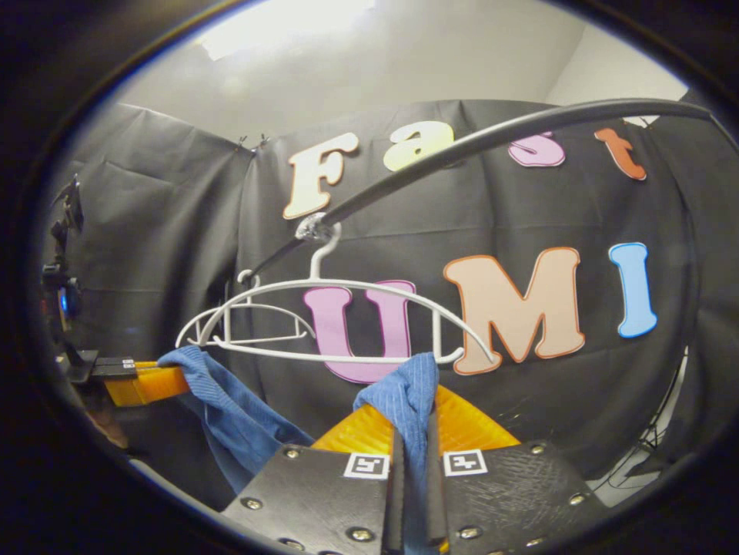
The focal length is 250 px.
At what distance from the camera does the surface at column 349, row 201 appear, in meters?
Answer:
0.231 metres
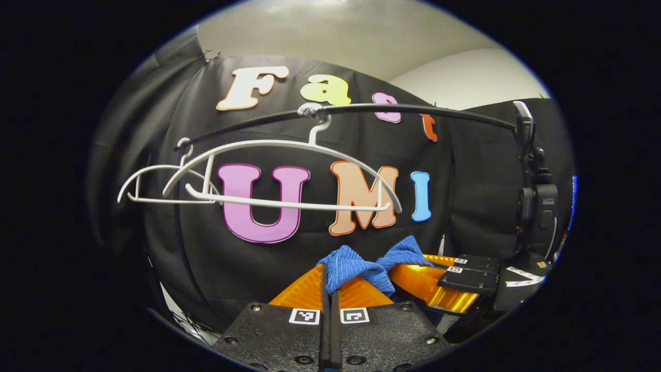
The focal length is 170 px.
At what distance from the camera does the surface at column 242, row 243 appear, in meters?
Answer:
0.452 metres
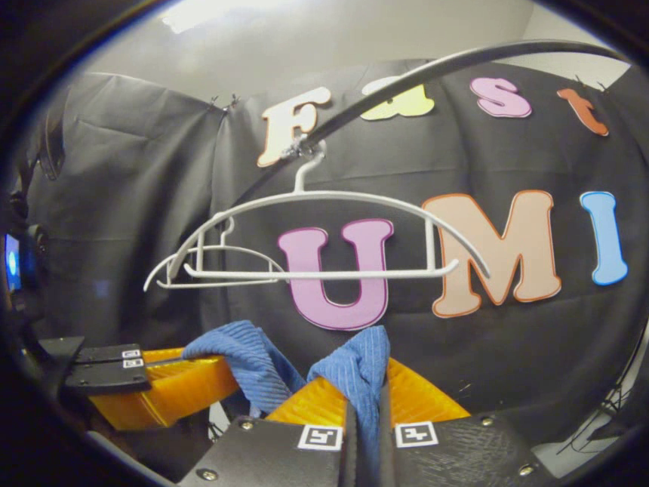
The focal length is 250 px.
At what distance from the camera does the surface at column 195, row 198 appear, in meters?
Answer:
0.708 metres
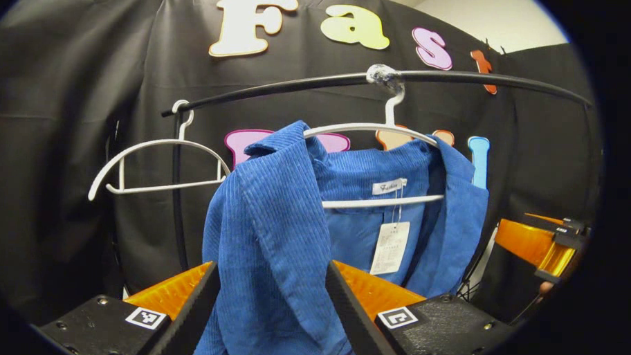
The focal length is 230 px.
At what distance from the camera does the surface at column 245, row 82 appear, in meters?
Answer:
0.497 metres
